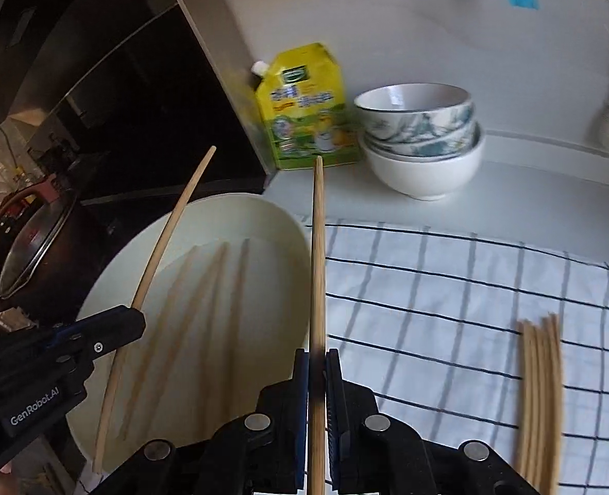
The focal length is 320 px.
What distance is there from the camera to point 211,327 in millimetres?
288

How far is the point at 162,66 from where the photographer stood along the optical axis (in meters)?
0.350

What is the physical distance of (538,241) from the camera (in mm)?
265

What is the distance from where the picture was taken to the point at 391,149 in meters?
0.287

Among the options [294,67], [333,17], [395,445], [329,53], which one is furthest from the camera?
[294,67]

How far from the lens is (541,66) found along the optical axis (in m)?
0.241

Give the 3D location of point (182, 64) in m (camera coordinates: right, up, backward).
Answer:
(-0.157, 0.243, -0.342)

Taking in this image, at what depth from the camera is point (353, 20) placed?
12.06 inches

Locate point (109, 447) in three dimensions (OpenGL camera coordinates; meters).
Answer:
(-0.189, -0.180, -0.212)

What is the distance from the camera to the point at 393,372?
23.1 cm

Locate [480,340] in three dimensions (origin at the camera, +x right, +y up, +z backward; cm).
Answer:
(14.4, -7.2, -22.2)

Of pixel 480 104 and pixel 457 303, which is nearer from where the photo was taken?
pixel 457 303

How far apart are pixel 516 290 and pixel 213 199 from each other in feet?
1.030

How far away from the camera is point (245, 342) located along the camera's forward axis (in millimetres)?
266

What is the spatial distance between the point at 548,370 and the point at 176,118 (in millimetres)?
539

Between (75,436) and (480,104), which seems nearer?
(75,436)

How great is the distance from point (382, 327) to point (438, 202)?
0.170m

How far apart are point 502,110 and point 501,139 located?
0.133 ft

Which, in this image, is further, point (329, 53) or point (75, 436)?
point (329, 53)

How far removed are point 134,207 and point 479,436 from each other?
0.697 m

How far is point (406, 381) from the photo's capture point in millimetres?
222

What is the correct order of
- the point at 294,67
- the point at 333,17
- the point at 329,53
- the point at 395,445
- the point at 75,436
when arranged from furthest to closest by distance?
the point at 294,67
the point at 329,53
the point at 333,17
the point at 75,436
the point at 395,445

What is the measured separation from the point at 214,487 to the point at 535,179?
17.03 inches
